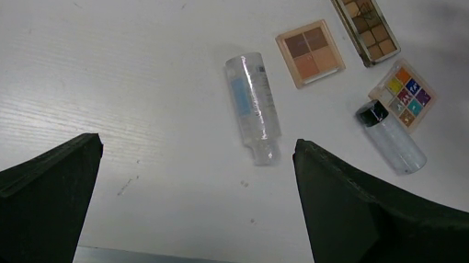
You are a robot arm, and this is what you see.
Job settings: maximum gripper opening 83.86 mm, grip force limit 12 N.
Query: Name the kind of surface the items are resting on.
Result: A pale, whitish tabletop
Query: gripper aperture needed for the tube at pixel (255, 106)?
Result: 41 millimetres
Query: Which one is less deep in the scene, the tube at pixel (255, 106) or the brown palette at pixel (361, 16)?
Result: the tube
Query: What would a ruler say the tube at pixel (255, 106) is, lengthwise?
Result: 125 millimetres
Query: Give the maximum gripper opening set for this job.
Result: 83.86 mm
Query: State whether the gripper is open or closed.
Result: Open
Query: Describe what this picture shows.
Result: Two clear bottles and three makeup-style palettes lie on a pale surface, with dark gripper fingers visible at the lower edges.
